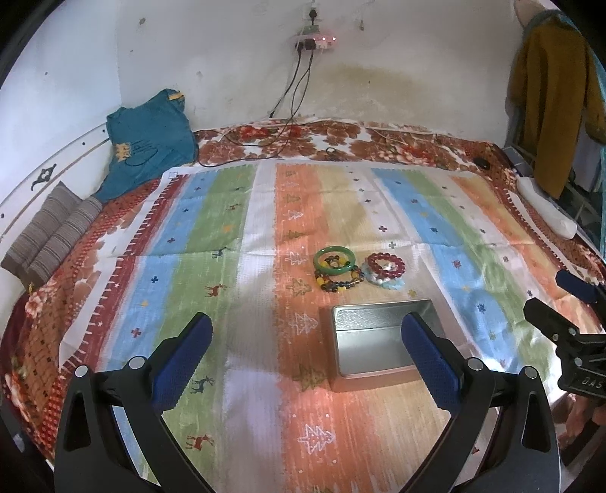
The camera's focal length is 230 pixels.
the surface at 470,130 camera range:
0.905 meters
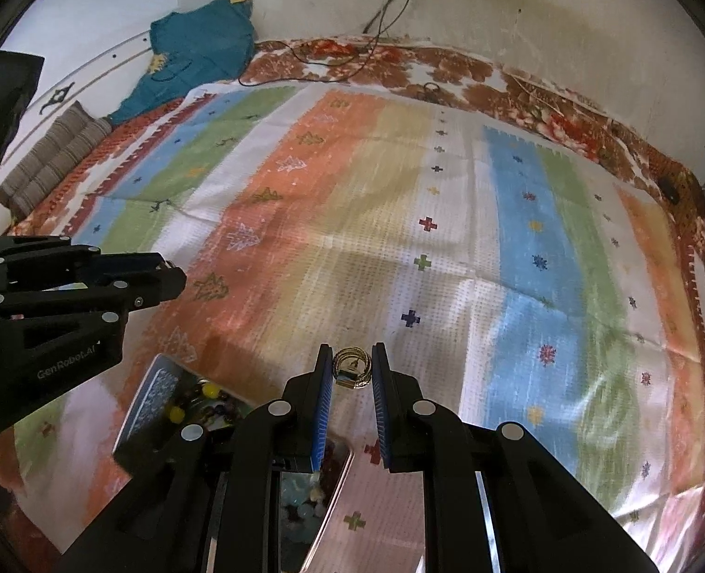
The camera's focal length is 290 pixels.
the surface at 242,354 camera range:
0.226 meters
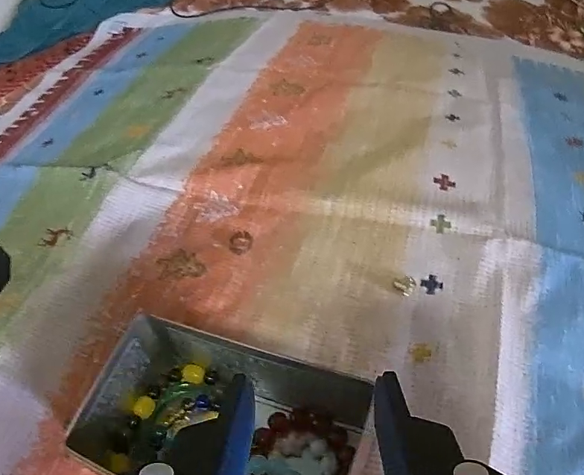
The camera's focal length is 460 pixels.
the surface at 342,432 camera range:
0.249 meters
